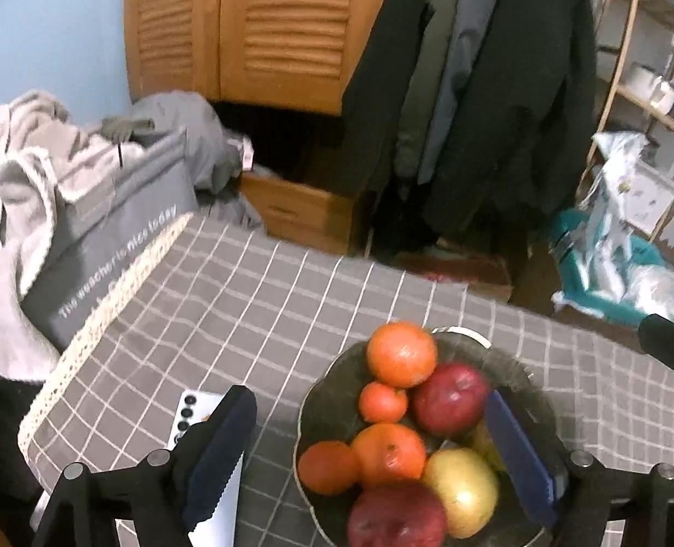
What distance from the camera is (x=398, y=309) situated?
0.379 meters

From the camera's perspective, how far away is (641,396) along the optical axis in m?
0.296

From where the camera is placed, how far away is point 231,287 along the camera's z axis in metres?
0.395

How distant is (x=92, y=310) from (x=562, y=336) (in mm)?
594

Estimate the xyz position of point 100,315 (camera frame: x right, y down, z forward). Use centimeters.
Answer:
(-29.0, 4.4, 33.1)

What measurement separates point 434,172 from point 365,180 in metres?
0.132

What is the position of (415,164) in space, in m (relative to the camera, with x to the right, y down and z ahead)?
(0.138, -0.199, 0.570)

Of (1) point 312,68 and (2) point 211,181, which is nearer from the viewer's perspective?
(1) point 312,68

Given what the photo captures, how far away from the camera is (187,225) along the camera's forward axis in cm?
44.3

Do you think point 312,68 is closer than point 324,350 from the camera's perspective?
No

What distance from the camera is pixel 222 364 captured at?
333mm

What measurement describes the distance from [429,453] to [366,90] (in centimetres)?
55.5

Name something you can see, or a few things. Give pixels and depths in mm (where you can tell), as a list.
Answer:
- wooden cabinet [263, 12]
- yellow apple [463, 492]: 194 mm
- dark green bowl [325, 410]: 279 mm
- grey laundry bin [115, 257]: 374 mm

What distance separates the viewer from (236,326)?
14.36 inches

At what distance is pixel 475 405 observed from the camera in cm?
25.6

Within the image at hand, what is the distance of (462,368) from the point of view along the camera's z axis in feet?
0.919

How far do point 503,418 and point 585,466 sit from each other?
0.109ft

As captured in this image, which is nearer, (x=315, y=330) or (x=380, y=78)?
(x=315, y=330)
